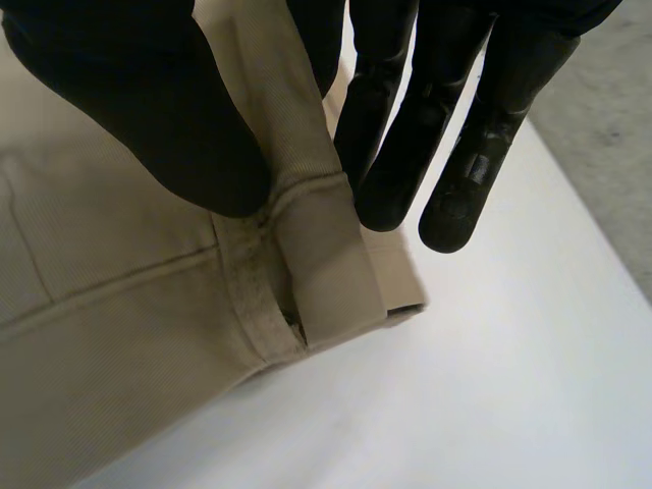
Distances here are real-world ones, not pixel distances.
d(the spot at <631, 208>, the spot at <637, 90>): 15 cm
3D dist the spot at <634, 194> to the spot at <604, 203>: 4 cm
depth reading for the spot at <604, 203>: 57 cm
